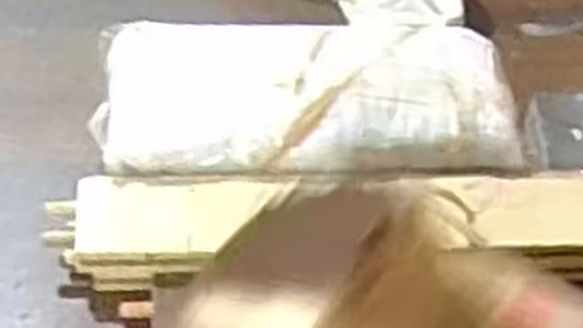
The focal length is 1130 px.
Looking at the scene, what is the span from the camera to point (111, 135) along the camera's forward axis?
606mm

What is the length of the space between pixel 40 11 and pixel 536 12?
0.334 meters

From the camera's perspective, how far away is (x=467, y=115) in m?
0.621

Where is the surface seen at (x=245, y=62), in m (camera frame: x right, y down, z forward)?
(-0.025, -0.055, 0.624)

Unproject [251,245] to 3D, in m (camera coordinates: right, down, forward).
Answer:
(-0.009, 0.019, 0.260)

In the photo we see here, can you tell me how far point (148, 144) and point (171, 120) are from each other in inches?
0.72

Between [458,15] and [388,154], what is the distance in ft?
0.455

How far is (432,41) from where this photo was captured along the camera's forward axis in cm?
66.0

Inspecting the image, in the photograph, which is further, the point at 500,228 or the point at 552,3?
the point at 552,3

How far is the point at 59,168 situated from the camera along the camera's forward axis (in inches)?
25.33

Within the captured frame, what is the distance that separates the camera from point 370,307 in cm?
24.3

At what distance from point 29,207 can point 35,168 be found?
0.029 metres

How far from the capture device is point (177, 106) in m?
0.608

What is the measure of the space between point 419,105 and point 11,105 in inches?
9.56

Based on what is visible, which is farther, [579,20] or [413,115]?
[579,20]

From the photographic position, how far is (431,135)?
0.616m

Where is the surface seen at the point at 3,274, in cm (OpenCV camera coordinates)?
(-15.0, 5.7, 58.8)

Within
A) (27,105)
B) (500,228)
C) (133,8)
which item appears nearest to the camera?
(500,228)

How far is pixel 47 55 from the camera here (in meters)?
0.710

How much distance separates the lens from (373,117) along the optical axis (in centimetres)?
61.9

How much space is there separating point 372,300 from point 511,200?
0.381 meters

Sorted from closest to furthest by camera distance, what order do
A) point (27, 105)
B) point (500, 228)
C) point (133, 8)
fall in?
point (500, 228) → point (27, 105) → point (133, 8)
